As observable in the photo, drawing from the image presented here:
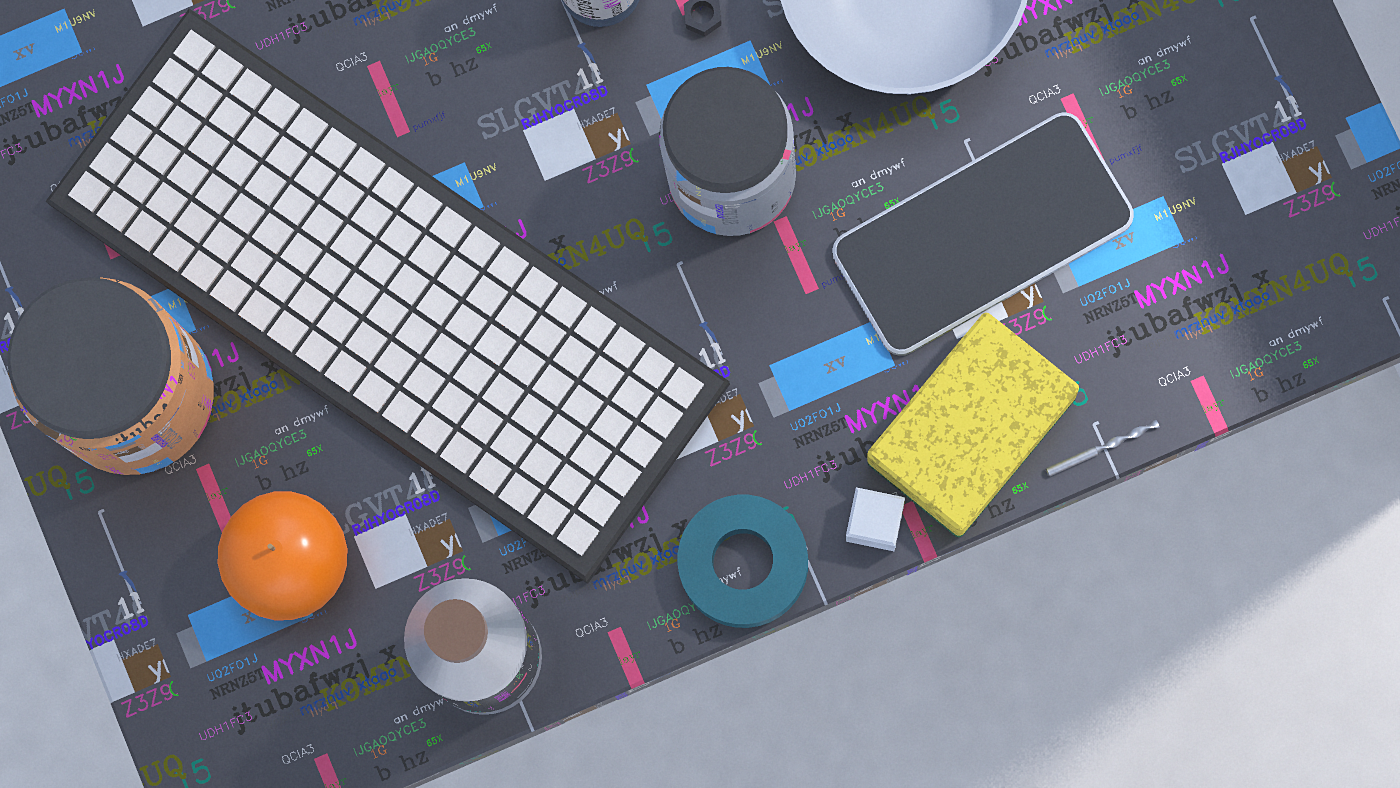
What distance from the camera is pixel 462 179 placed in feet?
6.323

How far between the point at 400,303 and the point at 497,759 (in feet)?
2.426

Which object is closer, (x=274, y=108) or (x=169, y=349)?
(x=169, y=349)

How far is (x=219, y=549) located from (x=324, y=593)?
5.9cm

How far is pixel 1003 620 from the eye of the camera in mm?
2575

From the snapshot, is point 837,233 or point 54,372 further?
point 837,233

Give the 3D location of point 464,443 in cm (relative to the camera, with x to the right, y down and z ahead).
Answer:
(-12.4, 2.6, 188.6)

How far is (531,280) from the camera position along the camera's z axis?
1.899m

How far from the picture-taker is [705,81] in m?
1.817

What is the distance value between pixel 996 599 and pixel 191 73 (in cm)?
87.4

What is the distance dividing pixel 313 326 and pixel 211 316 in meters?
0.055

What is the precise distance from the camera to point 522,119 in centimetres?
193.1

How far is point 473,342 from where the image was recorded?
189.8 centimetres

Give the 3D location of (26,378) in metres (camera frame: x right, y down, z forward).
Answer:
(-0.338, -0.008, 1.795)

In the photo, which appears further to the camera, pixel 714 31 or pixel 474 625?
pixel 714 31

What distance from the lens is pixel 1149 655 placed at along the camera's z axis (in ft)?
8.420

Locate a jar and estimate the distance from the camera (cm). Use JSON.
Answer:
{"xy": [728, 151], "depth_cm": 181.0}

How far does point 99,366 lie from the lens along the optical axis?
1795mm
